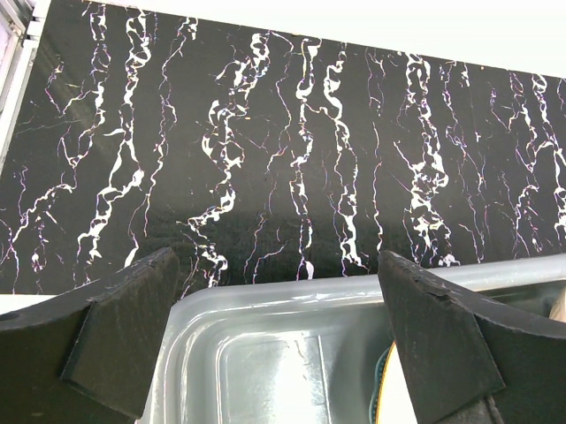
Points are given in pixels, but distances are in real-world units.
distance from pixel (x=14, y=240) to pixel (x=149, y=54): 273 millimetres.
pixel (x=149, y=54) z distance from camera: 443 millimetres.
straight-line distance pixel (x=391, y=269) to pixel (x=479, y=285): 177 millimetres.
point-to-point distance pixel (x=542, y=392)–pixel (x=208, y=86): 456 millimetres.
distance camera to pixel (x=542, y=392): 61 millimetres.
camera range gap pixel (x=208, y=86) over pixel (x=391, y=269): 309 millimetres.
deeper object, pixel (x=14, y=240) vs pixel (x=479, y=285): Pixel (x=14, y=240).
